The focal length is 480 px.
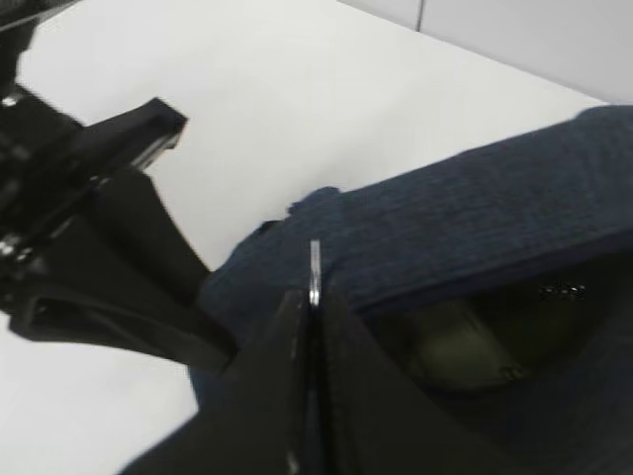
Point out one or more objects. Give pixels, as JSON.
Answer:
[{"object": "ring", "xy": [315, 265]}]

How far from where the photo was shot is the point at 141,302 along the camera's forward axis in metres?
0.173

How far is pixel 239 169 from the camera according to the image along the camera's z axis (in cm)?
44.1

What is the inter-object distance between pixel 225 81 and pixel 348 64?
5.20 inches

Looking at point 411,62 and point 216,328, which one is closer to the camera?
point 216,328

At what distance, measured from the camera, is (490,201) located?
15.2 centimetres

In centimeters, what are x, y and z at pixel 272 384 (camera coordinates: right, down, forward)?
(-0.7, 2.6, 7.8)

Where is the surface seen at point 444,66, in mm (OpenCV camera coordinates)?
(128, -155, 496)

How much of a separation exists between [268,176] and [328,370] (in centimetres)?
35.8

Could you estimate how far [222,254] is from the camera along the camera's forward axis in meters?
0.389

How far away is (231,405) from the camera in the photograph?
0.237 feet

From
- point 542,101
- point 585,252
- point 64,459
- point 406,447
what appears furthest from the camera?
point 542,101

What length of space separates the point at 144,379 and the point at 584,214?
0.297 metres

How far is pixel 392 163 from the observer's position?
42.8 cm

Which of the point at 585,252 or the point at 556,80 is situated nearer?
the point at 585,252

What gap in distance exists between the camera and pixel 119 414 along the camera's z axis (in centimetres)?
32.5

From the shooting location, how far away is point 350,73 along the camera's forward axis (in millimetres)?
505

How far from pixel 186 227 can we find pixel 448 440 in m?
0.370
